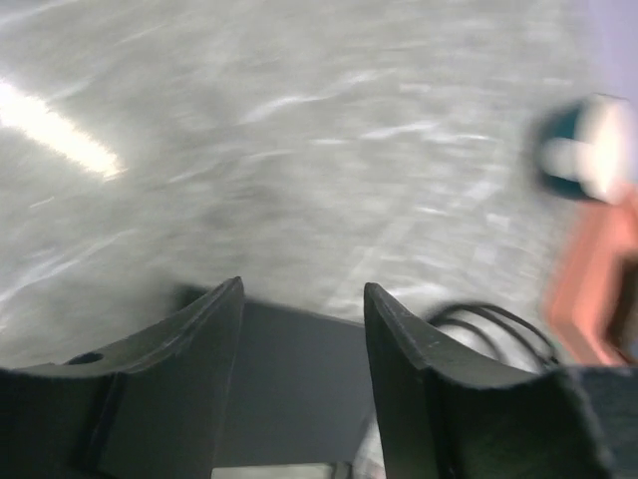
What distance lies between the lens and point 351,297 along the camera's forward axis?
1.018 ft

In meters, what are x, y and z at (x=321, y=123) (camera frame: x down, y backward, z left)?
(-0.086, -0.281, -0.003)

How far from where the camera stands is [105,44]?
20.1 cm

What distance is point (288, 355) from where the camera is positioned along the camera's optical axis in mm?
251

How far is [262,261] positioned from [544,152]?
332 millimetres

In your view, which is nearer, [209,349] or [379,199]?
[209,349]

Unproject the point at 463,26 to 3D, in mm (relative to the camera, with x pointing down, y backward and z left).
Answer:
(-202, -363, -137)

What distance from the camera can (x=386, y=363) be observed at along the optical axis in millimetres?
96

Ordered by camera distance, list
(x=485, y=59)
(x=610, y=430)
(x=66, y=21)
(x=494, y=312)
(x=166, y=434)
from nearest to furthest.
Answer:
(x=610, y=430) → (x=166, y=434) → (x=66, y=21) → (x=485, y=59) → (x=494, y=312)

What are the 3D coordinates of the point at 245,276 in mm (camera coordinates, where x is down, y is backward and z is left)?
(23, -257, 47)

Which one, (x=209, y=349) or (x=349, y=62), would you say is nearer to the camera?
(x=209, y=349)

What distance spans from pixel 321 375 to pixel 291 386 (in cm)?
2.4

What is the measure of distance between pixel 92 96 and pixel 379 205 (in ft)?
0.690

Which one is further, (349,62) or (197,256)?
(349,62)

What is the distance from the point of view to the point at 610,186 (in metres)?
0.434

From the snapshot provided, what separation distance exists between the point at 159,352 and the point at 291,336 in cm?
17.8

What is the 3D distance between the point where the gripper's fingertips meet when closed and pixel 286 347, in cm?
11.3

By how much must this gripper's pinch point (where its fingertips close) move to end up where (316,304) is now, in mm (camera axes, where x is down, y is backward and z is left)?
(29, -142, -5)

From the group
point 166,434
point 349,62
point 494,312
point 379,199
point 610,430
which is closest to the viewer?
point 610,430

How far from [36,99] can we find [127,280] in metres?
0.100

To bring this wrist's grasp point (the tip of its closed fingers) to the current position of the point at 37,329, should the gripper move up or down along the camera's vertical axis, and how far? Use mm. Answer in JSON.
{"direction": "down", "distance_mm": 26}

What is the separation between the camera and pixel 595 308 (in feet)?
1.816

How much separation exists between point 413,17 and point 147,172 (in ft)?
0.835

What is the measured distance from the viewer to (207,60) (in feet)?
0.759

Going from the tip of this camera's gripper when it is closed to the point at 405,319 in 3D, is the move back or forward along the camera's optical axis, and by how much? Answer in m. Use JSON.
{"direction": "back", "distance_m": 0.047}

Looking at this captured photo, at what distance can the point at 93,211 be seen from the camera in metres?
0.204

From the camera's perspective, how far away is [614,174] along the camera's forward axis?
44.2 centimetres
